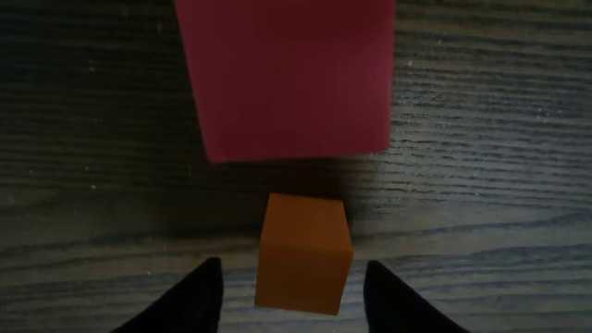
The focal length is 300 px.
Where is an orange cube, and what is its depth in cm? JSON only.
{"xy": [305, 248], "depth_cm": 8.0}
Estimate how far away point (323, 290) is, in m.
0.085
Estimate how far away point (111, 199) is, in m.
0.107
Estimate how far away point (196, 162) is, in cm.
10.0
